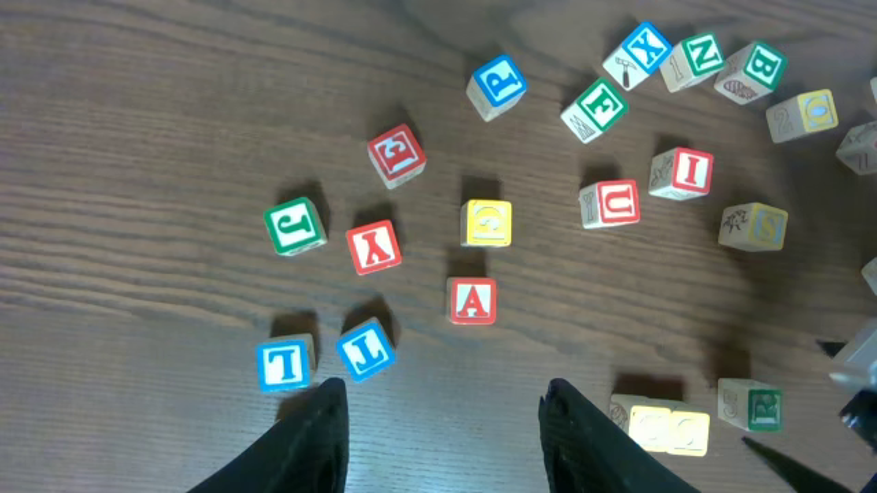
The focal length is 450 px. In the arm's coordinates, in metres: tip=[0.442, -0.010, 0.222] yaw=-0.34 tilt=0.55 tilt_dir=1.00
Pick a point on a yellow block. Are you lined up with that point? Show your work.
Yellow block: at (488, 212)
Where the gripper would land: (395, 318)
Gap right in the image: about 0.059 m
Gap up in the image: about 0.073 m
Image right, in the arm's axes = (cos(yaw), sin(yaw)) = (cos(-0.34), sin(-0.34)) = (0.943, -0.333)
Image up, in the arm's axes = (-sin(yaw), cos(yaw)) = (0.333, 0.943)
Move = gap right * image right + gap up * image up = 0.059 * (0.943, -0.333) + 0.073 * (0.333, 0.943) = (0.080, 0.049) m
New position = tip + move = (0.442, -0.010) + (0.080, 0.049) = (0.522, 0.039) m
Distance to move = sqrt(0.080^2 + 0.049^2) = 0.094 m
Lined up (within 0.02 m)? 0.094 >= 0.02, so no
